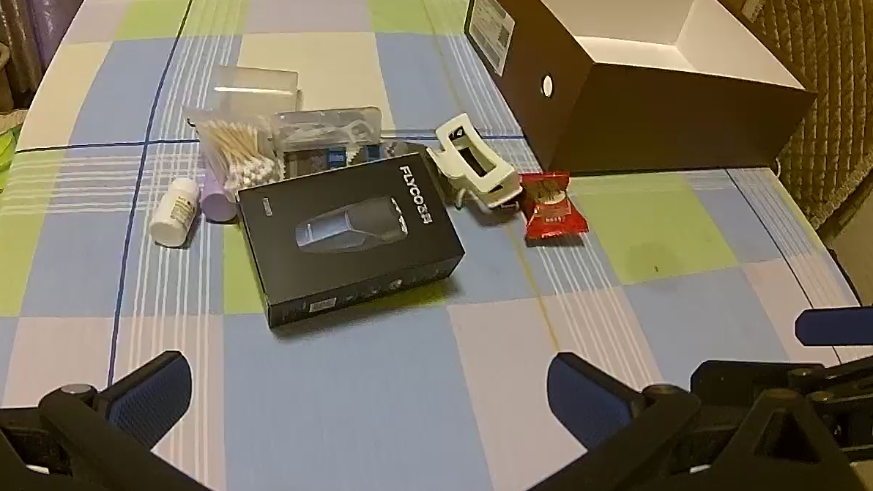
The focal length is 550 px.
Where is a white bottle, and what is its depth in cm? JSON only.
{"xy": [177, 212], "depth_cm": 36.2}
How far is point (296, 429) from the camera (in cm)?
29.9
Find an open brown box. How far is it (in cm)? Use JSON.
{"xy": [641, 82], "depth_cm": 39.6}
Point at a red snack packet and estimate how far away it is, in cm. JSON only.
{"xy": [547, 205], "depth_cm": 40.7}
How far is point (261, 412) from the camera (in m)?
0.303
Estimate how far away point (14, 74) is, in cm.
145.8
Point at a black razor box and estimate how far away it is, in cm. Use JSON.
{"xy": [351, 236], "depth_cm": 32.8}
